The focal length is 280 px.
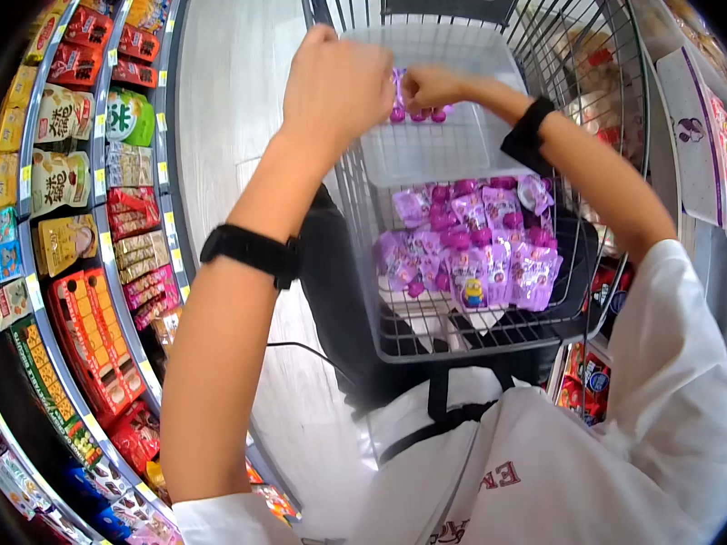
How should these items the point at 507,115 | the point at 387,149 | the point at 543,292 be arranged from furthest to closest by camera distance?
1. the point at 387,149
2. the point at 543,292
3. the point at 507,115

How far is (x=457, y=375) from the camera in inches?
17.44

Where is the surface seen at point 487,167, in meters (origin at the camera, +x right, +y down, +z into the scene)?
(0.261, -0.225, 0.523)

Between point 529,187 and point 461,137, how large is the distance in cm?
20.4

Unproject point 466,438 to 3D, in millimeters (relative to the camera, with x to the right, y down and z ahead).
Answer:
(140, 226, 315)

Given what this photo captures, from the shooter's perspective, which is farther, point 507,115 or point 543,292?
point 543,292

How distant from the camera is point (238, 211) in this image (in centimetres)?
17.1

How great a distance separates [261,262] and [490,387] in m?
0.438

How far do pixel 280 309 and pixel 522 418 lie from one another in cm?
98.0

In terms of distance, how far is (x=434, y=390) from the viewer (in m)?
0.425

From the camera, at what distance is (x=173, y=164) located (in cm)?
90.6

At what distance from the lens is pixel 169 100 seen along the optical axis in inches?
31.70

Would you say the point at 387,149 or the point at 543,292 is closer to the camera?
the point at 543,292

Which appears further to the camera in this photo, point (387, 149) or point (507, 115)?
point (387, 149)

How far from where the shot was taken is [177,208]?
3.305 feet

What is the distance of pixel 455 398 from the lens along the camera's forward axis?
1.311 feet

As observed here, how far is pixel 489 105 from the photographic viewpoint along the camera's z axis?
0.878 feet

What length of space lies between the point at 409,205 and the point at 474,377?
33.7 cm

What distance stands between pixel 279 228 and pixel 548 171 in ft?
1.005

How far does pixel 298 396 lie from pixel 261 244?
4.166 ft

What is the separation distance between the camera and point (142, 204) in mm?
725

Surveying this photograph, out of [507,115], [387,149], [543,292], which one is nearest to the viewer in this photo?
[507,115]

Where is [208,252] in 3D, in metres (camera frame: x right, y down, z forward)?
(-0.093, -0.013, 0.151)
